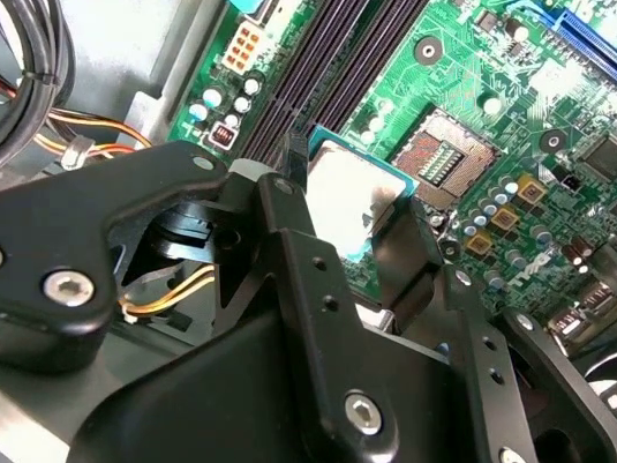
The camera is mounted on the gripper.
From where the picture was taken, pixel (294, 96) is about two hundred millimetres away.
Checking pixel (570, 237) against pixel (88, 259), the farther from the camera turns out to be pixel (570, 237).
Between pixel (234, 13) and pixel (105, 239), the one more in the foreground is pixel (105, 239).
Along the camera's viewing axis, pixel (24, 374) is sixty-four millimetres out.
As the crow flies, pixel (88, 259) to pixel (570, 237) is two hundred forty millimetres.
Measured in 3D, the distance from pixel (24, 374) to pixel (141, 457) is twenty-three millimetres.
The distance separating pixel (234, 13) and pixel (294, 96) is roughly forty-one millimetres.
